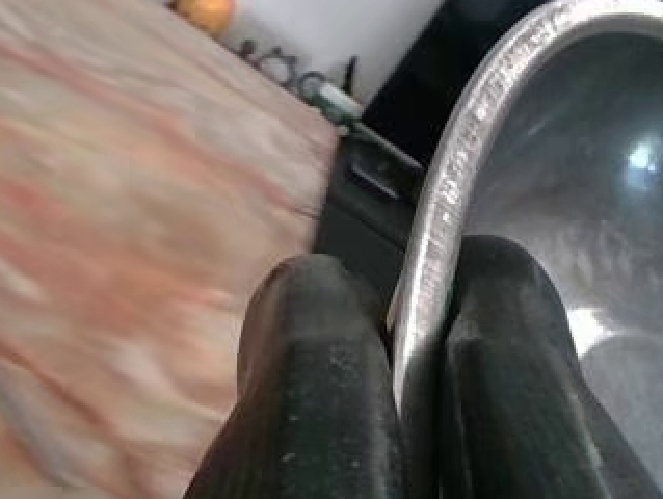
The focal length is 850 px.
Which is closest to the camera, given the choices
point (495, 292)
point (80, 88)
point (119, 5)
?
point (495, 292)

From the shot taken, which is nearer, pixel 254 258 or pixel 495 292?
pixel 495 292

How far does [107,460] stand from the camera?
34.0cm

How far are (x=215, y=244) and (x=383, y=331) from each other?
0.486m

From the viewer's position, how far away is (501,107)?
0.341 feet

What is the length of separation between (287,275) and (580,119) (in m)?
0.086

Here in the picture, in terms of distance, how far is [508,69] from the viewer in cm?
10.9

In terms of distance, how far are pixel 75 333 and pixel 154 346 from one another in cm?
4.3

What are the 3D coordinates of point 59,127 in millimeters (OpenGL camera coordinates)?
(-179, 80, -559)

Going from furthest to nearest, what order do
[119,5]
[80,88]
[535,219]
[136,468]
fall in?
[119,5]
[80,88]
[136,468]
[535,219]

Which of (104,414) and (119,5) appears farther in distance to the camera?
(119,5)

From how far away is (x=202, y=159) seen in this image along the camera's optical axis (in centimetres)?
67.0

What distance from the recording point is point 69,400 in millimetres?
354

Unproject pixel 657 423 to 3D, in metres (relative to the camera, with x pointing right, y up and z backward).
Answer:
(0.065, -0.035, -0.167)

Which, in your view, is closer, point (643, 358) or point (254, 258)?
point (643, 358)

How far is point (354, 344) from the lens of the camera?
0.249 feet

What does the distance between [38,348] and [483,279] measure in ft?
1.049

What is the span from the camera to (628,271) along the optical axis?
0.573ft

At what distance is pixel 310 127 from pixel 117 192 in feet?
1.430

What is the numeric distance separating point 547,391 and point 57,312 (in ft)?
1.180

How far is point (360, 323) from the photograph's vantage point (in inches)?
3.16

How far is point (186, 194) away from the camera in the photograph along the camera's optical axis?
59.7 centimetres

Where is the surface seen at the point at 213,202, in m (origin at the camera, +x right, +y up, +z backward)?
(-0.086, 0.034, -0.614)
